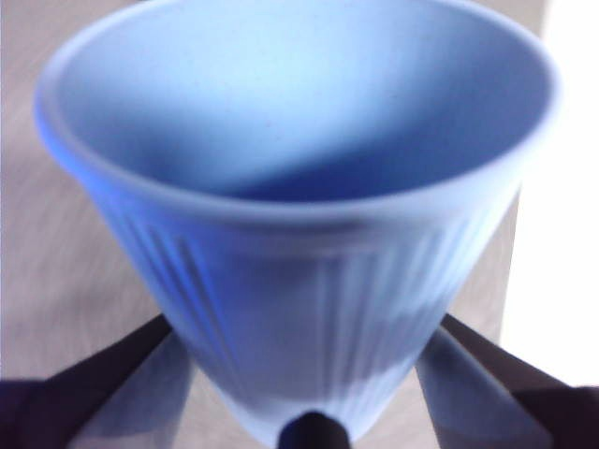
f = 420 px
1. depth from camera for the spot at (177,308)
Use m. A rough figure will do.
roughly 0.07 metres
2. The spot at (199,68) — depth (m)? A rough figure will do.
roughly 0.09 metres
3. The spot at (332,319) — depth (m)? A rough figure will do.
roughly 0.06 metres
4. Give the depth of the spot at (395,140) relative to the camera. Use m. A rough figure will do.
roughly 0.10 metres
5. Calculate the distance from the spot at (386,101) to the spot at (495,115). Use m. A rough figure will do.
roughly 0.03 metres
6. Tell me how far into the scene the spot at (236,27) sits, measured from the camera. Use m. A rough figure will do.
roughly 0.09 metres
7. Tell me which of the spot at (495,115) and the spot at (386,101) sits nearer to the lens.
the spot at (495,115)
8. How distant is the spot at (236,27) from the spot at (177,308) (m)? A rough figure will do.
roughly 0.06 metres
